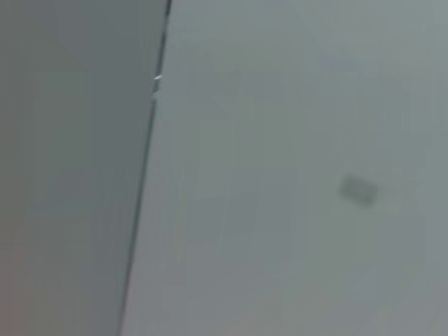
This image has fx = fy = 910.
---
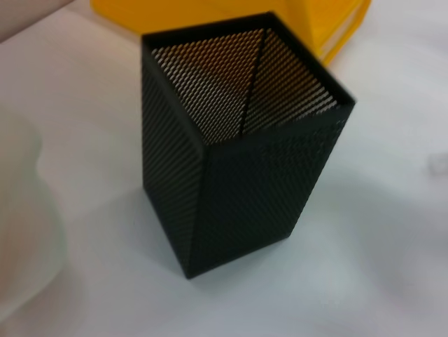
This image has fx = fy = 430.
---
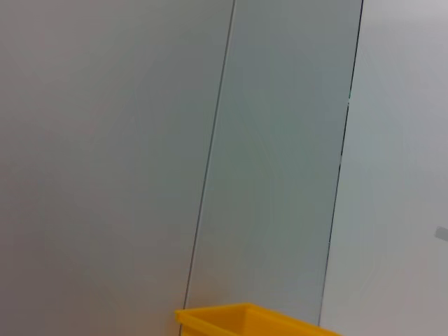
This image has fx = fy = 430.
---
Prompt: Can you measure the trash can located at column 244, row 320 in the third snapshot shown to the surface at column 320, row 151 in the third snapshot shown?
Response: about 0.350 m

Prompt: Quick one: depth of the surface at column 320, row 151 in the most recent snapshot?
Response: about 0.779 m

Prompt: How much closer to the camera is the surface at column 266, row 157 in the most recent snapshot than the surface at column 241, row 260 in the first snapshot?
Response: 0.156 m

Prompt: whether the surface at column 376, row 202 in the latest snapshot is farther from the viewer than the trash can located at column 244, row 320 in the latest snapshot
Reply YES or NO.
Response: YES

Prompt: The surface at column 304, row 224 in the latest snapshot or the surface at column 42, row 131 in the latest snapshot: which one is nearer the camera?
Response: the surface at column 42, row 131 in the latest snapshot

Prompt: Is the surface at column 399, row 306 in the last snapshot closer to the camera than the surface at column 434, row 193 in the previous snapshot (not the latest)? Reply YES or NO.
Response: NO

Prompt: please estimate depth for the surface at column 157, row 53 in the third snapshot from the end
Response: about 0.817 m

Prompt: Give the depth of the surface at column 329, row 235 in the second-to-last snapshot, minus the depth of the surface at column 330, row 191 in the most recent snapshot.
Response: -0.548 m

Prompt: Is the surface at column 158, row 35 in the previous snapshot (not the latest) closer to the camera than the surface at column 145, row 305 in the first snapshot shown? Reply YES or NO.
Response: YES

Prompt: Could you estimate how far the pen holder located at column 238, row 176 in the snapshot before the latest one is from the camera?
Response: about 0.183 m

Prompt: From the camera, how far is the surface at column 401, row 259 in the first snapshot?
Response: about 0.762 m

